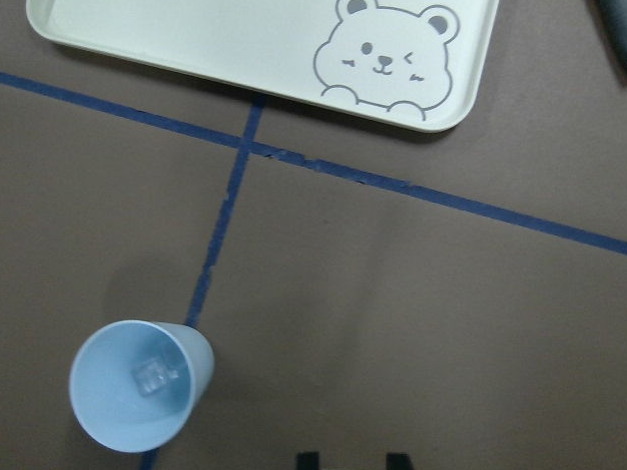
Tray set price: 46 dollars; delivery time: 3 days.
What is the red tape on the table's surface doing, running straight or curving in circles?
The tape-like lines are blue, not red, and they run straight.

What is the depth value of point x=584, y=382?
Approx. 13.4 inches

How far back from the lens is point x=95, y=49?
Approx. 15.0 inches

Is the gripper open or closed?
It looks open.

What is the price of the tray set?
The tray set costs 46 dollars.

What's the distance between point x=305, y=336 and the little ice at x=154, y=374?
Approx. 4.6 inches

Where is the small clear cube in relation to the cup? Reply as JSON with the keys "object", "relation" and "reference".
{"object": "clear cube", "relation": "in", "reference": "cup"}

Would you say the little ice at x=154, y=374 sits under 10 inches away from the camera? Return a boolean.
False

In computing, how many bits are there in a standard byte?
A standard byte has eight bits.

